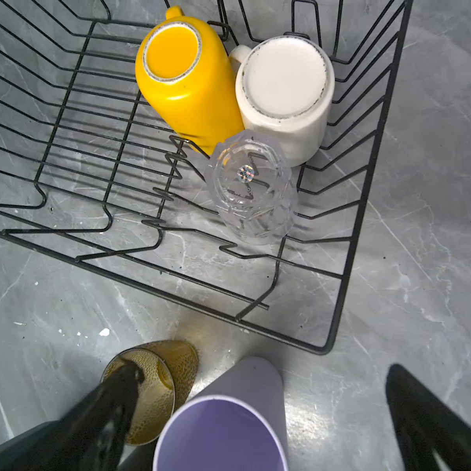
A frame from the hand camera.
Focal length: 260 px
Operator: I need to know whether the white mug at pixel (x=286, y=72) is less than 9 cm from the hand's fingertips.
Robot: no
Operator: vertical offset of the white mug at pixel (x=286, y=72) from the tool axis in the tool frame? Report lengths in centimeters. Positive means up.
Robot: 9.6
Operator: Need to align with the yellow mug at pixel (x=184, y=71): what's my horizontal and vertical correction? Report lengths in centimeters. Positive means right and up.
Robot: [-5.6, 9.7]
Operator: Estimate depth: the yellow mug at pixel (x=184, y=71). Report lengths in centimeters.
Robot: 21.0
